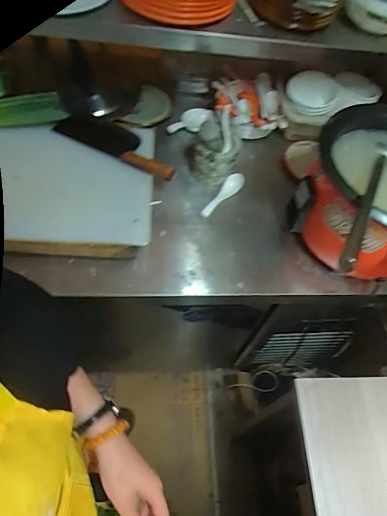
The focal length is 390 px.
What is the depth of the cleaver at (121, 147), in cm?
89.3
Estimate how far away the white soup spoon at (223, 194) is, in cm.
92.0
